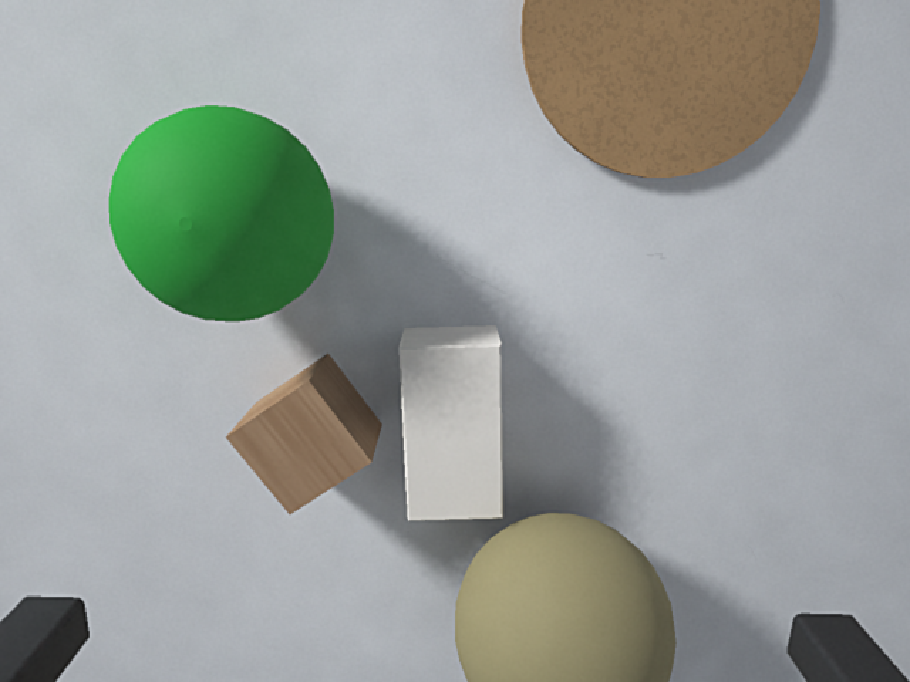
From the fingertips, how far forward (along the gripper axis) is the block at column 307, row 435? approximately 9.6 cm
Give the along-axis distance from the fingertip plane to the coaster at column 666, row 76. approximately 12.6 cm
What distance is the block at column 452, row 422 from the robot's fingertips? approximately 10.2 cm
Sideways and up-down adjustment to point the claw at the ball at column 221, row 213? left 5.1 cm, up 5.1 cm
